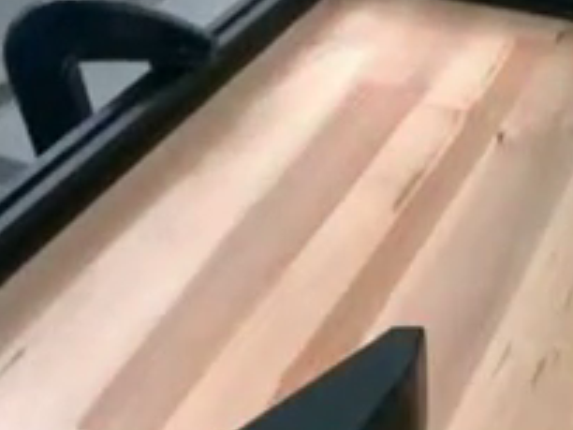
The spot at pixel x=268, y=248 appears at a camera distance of 0.379 meters.
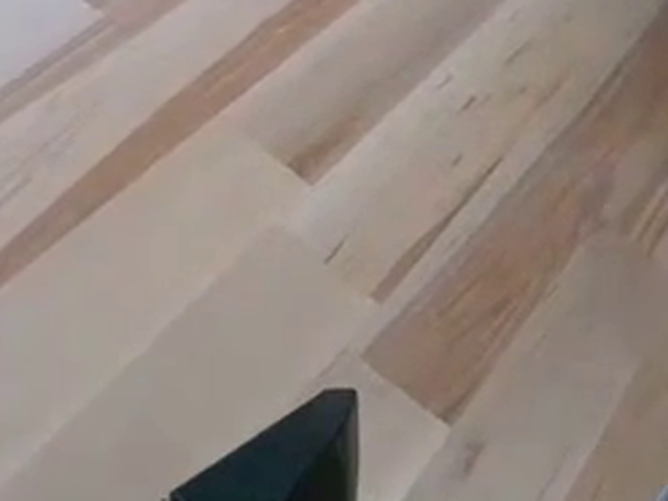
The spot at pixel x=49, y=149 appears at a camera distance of 0.304 meters.
